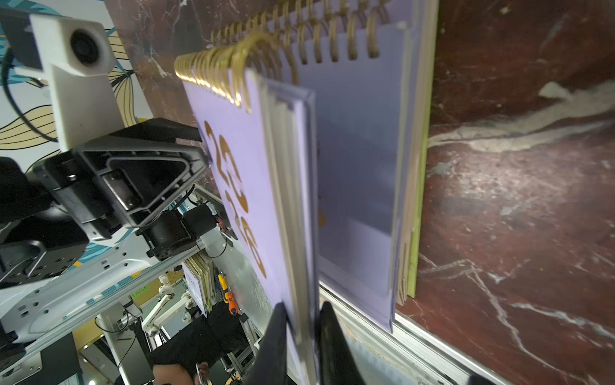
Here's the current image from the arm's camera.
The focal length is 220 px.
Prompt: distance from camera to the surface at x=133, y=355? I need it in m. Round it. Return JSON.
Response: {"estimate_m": 0.82}

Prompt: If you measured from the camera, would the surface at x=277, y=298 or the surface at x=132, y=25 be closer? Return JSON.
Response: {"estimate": "surface at x=277, y=298"}

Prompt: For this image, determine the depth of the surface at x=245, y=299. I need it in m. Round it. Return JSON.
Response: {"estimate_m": 0.72}

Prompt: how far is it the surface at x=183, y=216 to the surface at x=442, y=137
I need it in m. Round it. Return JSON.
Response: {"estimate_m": 0.51}

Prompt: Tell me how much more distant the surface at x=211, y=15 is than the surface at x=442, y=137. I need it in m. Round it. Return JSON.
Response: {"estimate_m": 0.11}

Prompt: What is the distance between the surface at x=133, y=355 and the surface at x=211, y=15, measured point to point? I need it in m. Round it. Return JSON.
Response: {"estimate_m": 1.11}

